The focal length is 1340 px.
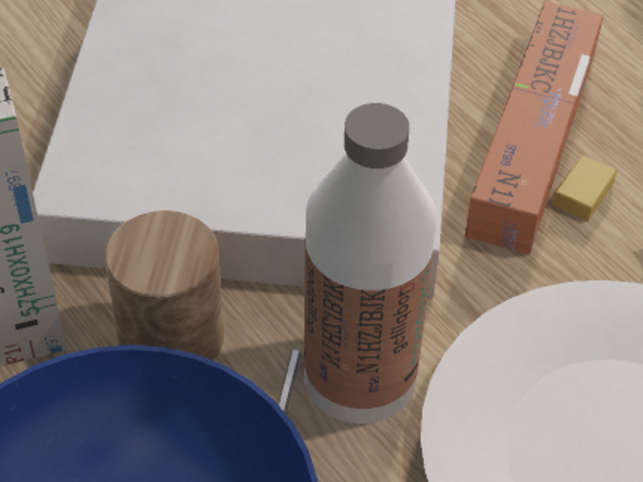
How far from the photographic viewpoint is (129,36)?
88.6 cm

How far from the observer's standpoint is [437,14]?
0.907 m

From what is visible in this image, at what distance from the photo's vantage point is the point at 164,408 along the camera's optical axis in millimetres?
719

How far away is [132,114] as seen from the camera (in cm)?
84.0

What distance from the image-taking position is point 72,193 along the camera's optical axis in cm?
79.6

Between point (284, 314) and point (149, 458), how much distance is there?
0.127 m

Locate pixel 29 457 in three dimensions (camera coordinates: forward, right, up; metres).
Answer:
(0.706, -0.152, -0.113)

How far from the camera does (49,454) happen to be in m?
0.711

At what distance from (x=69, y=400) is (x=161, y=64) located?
25.4 cm

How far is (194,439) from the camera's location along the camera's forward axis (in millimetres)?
716

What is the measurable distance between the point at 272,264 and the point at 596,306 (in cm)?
19.3

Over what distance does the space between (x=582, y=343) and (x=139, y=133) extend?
0.972 ft

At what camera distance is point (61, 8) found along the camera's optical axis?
0.973 m

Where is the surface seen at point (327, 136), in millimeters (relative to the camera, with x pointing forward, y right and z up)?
(830, 4, 64)

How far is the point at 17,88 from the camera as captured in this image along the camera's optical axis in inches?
36.14

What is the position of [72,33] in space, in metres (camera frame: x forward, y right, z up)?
(0.955, -0.176, 0.146)
